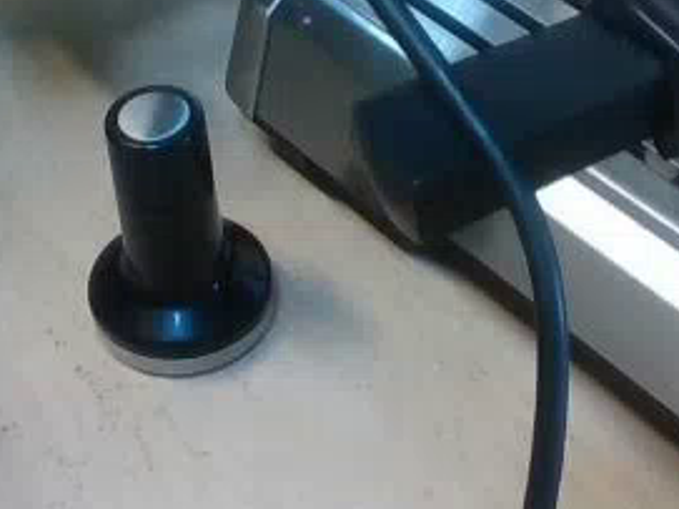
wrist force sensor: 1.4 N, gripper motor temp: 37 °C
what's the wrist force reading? The wrist force sensor reads 1.4 N.
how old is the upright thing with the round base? Can't tell its age from a photo.
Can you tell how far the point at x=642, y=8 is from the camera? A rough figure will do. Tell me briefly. From where the picture was taken, the point at x=642, y=8 is about 244 mm away.
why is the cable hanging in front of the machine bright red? It's black, not red.
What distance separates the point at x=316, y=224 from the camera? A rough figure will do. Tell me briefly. Along the camera's viewing axis, the point at x=316, y=224 is 438 mm out.
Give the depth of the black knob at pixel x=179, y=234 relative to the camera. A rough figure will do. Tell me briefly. Measured from the camera, the black knob at pixel x=179, y=234 is 385 mm away.
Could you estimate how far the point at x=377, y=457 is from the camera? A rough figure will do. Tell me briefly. From the viewpoint of this photo, the point at x=377, y=457 is 383 mm away.
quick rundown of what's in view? A black tamper-like tool with a silver rim stands upright on a pale, speckled surface. To the right is a silver machine with a thick black handle sticking out, and a dark cable hangs down in front of it.
